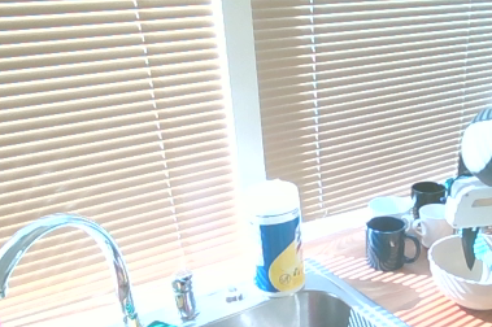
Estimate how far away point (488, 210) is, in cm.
80.7
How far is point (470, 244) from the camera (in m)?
0.847
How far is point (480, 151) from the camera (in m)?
0.633
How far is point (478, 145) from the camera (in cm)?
63.6
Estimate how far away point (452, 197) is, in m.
0.797
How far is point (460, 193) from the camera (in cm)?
78.5
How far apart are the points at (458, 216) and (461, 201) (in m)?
0.026
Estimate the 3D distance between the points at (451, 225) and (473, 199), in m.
0.053
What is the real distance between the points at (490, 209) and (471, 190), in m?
0.052
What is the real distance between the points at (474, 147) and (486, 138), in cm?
2.2
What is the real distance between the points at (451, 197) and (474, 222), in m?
0.059
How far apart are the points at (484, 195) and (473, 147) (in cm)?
17.1
